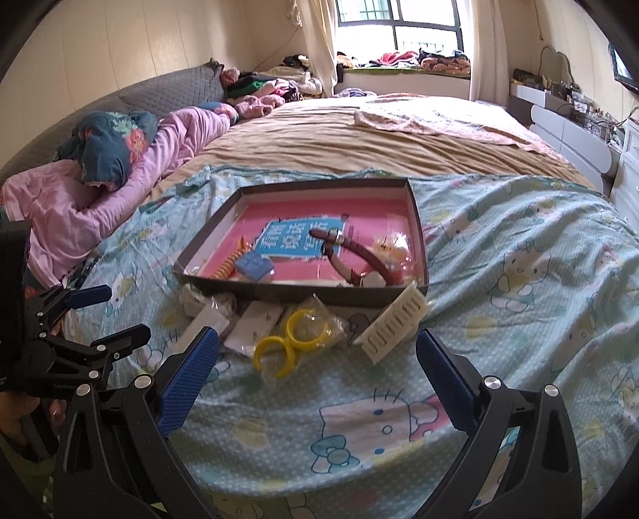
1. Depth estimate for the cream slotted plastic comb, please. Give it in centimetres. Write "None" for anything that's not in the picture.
18.9
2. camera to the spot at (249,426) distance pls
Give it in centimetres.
16.7
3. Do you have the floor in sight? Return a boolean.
False
